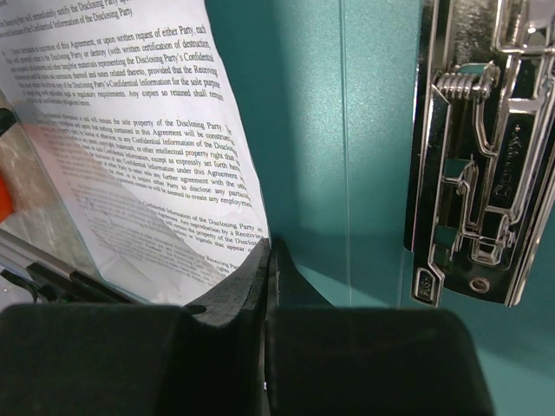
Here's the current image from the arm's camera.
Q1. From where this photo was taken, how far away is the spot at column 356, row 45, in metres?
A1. about 0.092 metres

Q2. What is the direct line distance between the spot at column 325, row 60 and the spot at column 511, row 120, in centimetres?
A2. about 5.1 centimetres

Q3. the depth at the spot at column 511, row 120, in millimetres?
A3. about 75 millimetres

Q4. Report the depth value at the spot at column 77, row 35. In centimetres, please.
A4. about 14.7 centimetres

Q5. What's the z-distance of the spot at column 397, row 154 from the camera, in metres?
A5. about 0.101 metres

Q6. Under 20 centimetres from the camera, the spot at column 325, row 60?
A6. yes

